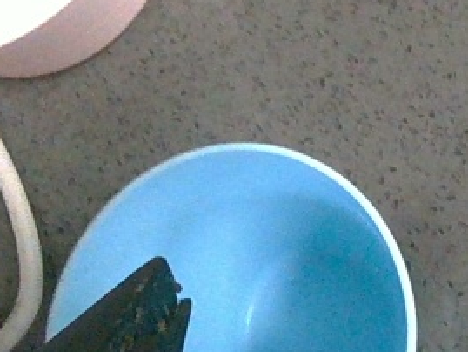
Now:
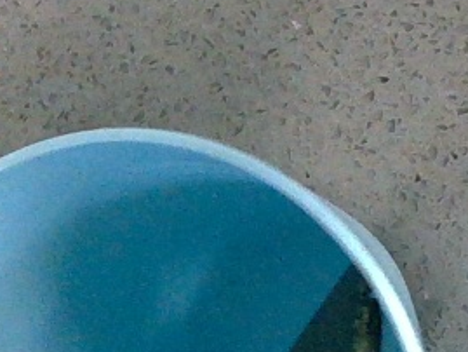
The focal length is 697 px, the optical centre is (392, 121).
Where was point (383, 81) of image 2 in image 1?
[392, 170]
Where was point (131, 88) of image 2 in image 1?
hidden
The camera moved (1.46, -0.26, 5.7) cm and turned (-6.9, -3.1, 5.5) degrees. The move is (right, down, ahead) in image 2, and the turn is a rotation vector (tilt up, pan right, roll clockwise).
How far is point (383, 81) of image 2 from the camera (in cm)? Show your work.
Match in image 1: (392, 170)
Lens distortion: small
Corrected for the turn = (392, 170) rotated by (6.9, 3.1, -5.5) degrees = (430, 84)
Disparity in x = 430 − 383 = 47 px
Pixels from centre = 430 − 392 = 38 px
Depth = (focal length × move right − pixels from centre × move ahead) / disparity = (697 × 1.46 − 38 × 5.7) / 47 = (1017.62 − 216.6) / 47 = 801.02 / 47 = 17.0 cm
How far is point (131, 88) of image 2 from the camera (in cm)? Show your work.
Match in image 1: hidden, so can't triangulate
Estimated depth ≈ 18.8 cm
